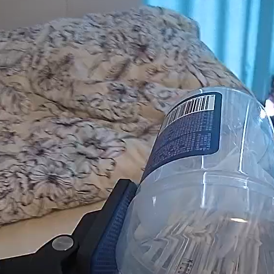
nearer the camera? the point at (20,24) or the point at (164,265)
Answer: The point at (164,265).
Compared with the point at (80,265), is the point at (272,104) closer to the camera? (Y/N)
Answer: N.
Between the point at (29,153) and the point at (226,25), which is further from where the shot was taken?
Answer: The point at (226,25).
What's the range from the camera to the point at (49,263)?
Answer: 7.5 cm.
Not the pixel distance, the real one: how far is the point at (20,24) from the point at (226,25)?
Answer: 102.6 cm.
